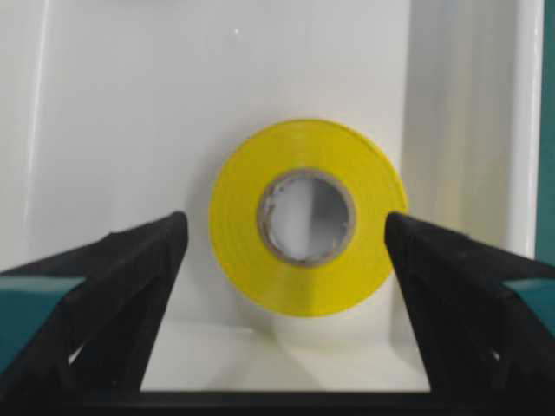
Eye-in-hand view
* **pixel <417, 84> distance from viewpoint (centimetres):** 22.1
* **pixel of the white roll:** No white roll in this image.
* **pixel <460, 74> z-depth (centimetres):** 21.2
